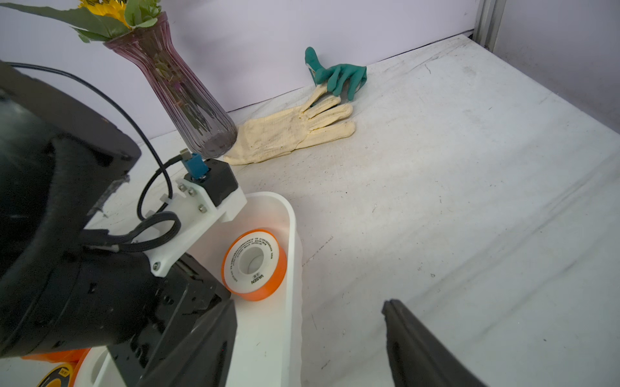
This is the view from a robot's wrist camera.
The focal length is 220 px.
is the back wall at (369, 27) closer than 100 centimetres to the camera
Yep

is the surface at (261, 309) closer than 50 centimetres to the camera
Yep

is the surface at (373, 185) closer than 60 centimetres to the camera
Yep

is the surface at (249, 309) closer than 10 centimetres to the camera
Nope

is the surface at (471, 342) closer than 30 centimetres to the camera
Yep

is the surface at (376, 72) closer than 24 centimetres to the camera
Nope

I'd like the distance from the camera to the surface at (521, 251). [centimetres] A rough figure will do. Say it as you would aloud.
Twenty centimetres

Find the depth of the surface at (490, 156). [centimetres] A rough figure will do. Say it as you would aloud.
Twenty-seven centimetres

